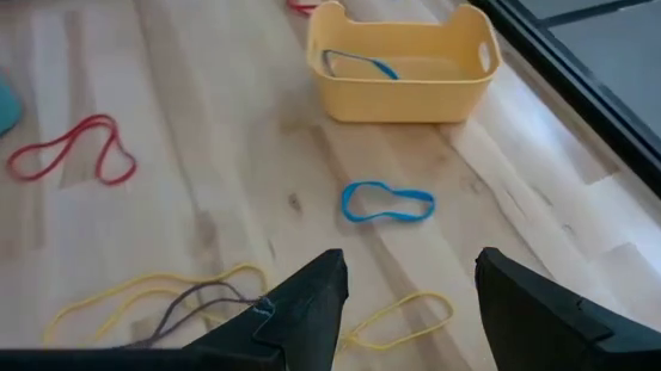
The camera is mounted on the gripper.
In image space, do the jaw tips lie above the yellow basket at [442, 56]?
no
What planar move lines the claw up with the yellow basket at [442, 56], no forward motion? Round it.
0.05 m right, 0.06 m up
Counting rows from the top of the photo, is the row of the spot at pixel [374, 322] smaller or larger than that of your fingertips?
larger
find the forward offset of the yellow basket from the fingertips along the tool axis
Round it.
0.32 m
